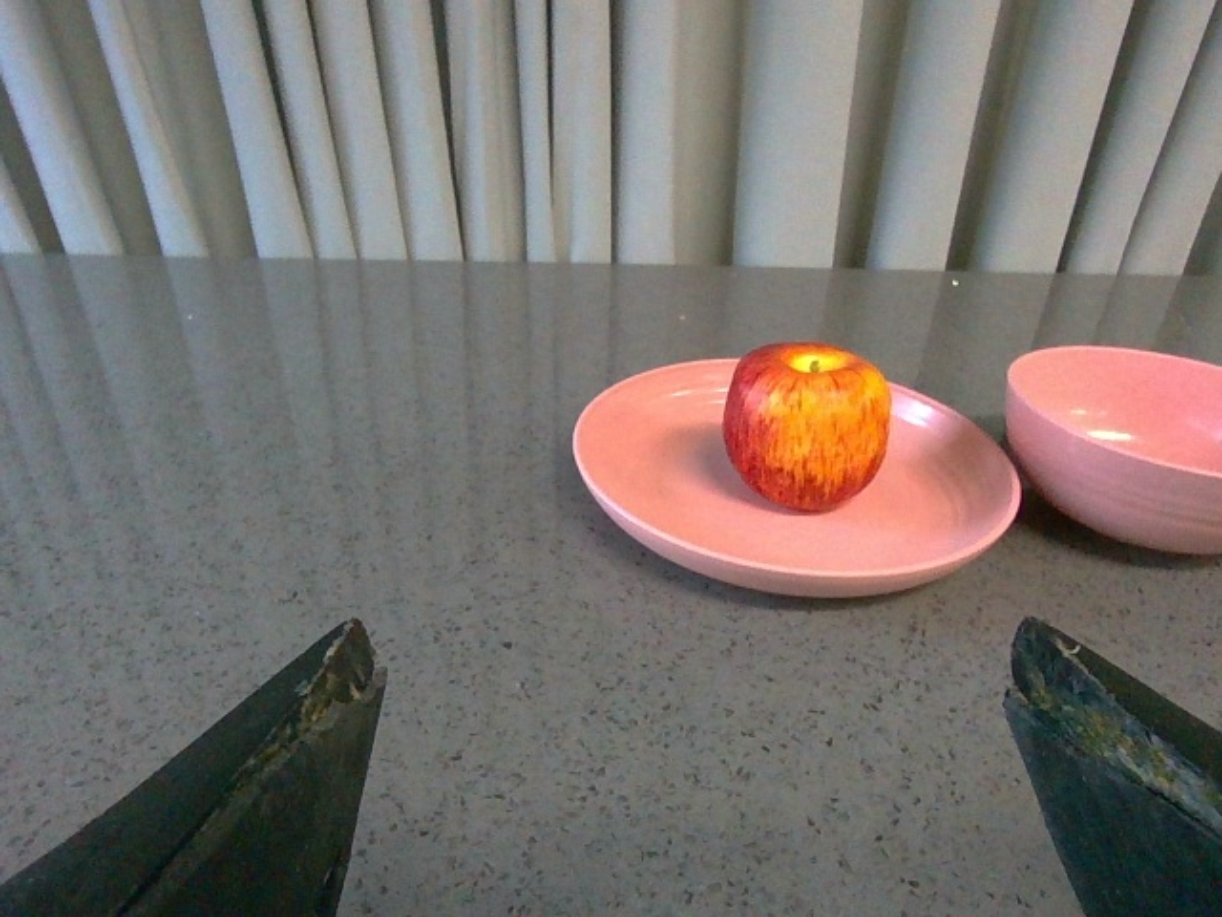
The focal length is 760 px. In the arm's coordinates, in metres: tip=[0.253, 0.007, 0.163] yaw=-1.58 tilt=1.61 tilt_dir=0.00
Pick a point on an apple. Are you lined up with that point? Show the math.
Apple: pixel (808, 405)
Spot straight below the gripper: below the picture
Error right in the picture ≈ 0.071 m
Error up in the picture ≈ 0.201 m
Picture right, in the arm's axes = (cos(yaw), sin(yaw)) = (cos(-1.58), sin(-1.58)) = (-0.009, -1.000)
Picture up, in the arm's axes = (-sin(yaw), cos(yaw)) = (1.000, -0.009)
Move = error right × picture right + error up × picture up = 0.071 × (-0.009, -1.000) + 0.201 × (1.000, -0.009) = (0.200, -0.073) m
Target = tip + move = (0.253, 0.007) + (0.200, -0.073) = (0.453, -0.066) m
Distance to move = √(0.200² + (-0.073)²) = 0.213 m
Lined up (within 0.02 m)? 0.213 ≥ 0.02, so no
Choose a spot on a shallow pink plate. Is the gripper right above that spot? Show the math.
Shallow pink plate: pixel (940, 501)
Spot straight below the gripper: below the picture
Error right in the picture ≈ 0.141 m
Error up in the picture ≈ 0.213 m
Picture right, in the arm's axes = (cos(yaw), sin(yaw)) = (cos(-1.58), sin(-1.58)) = (-0.009, -1.000)
Picture up, in the arm's axes = (-sin(yaw), cos(yaw)) = (1.000, -0.009)
Move = error right × picture right + error up × picture up = 0.141 × (-0.009, -1.000) + 0.213 × (1.000, -0.009) = (0.212, -0.143) m
Target = tip + move = (0.253, 0.007) + (0.212, -0.143) = (0.465, -0.136) m
Distance to move = √(0.212² + (-0.143)²) = 0.256 m
Lined up (within 0.02 m)? 0.256 ≥ 0.02, so no
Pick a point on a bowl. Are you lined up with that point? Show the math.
Bowl: pixel (1104, 405)
Spot straight below the gripper: below the picture
Error right in the picture ≈ 0.243 m
Error up in the picture ≈ 0.274 m
Picture right, in the arm's axes = (cos(yaw), sin(yaw)) = (cos(-1.58), sin(-1.58)) = (-0.009, -1.000)
Picture up, in the arm's axes = (-sin(yaw), cos(yaw)) = (1.000, -0.009)
Move = error right × picture right + error up × picture up = 0.243 × (-0.009, -1.000) + 0.274 × (1.000, -0.009) = (0.272, -0.245) m
Target = tip + move = (0.253, 0.007) + (0.272, -0.245) = (0.525, -0.238) m
Distance to move = √(0.272² + (-0.245)²) = 0.366 m
Lined up (within 0.02 m)? 0.366 ≥ 0.02, so no
